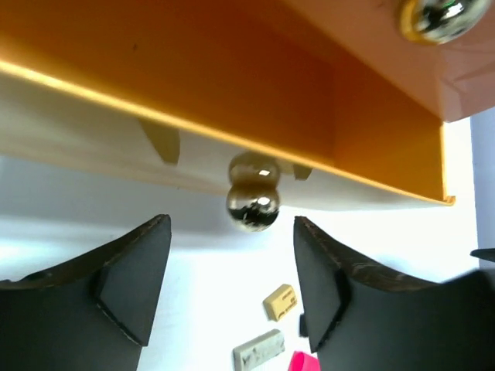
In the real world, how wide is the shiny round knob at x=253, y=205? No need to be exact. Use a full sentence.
The estimated width of the shiny round knob at x=253, y=205 is 21 mm.
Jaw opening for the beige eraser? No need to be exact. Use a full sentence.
Measured across, the beige eraser comes to 24 mm.
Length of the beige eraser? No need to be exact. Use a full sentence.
Measured end to end, the beige eraser is approximately 35 mm.
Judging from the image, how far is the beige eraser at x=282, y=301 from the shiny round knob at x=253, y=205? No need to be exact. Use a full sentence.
Measured in 3D, the distance from the beige eraser at x=282, y=301 to the shiny round knob at x=253, y=205 is 210 mm.
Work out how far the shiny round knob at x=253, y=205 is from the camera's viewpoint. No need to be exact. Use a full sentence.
The range from the camera to the shiny round knob at x=253, y=205 is 122 mm.
